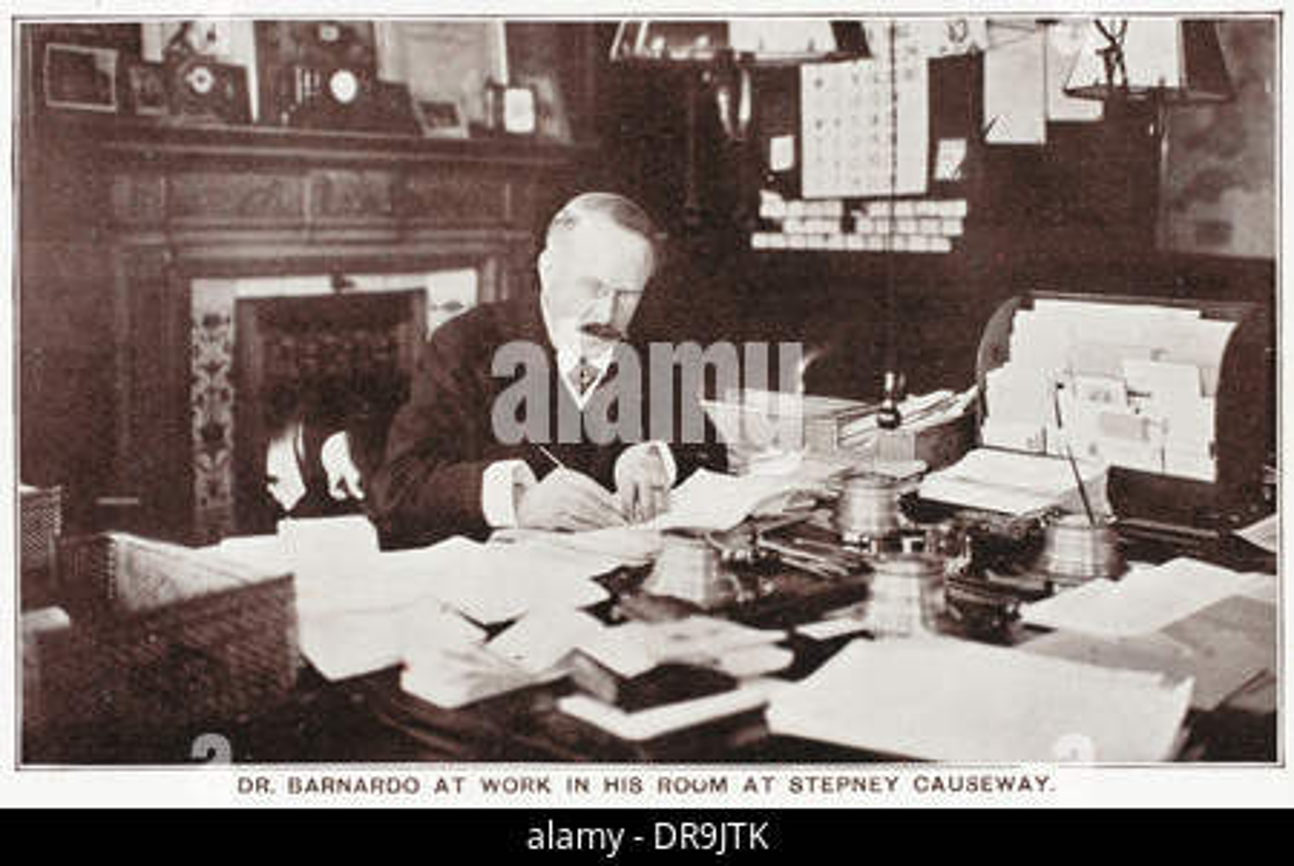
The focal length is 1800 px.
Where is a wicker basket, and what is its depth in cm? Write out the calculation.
Position in the image: (162, 640)
Opposite edges: (30, 648), (294, 634)
Size in pixels = sqrt((294 - 30)^2 + (648 - 634)^2) = 264 px
True size ≈ 30.0 cm
Distance = focal length * true size / size in pixels = 1800 * 30.0 / 264 = 204.5 cm
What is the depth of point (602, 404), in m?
2.92
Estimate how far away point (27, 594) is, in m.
2.47
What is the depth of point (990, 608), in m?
2.22
